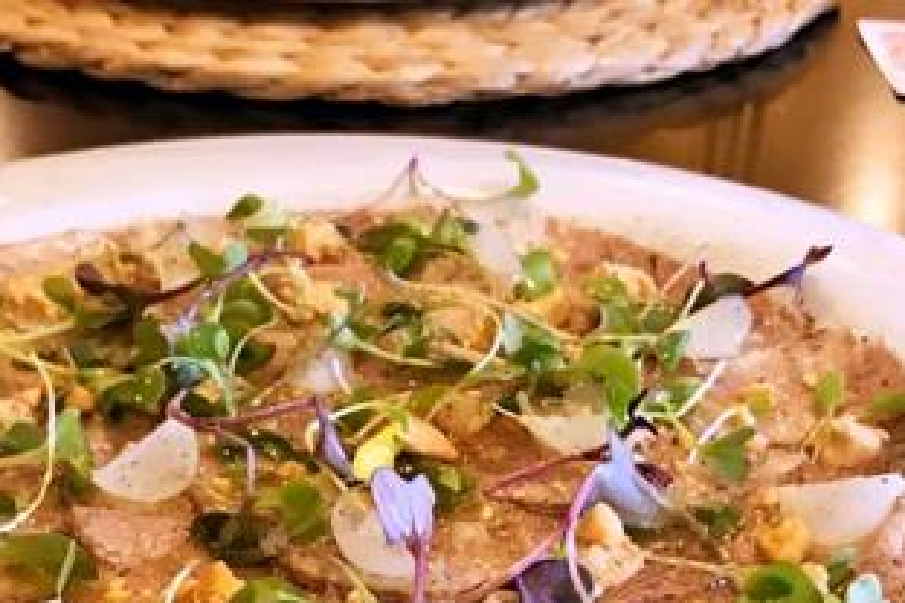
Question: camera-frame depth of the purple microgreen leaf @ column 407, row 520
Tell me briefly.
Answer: Roughly 39 cm.

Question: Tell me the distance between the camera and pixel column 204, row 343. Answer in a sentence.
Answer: I'd estimate 44 cm.

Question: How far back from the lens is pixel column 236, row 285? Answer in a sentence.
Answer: Pixel column 236, row 285 sits about 47 cm away.

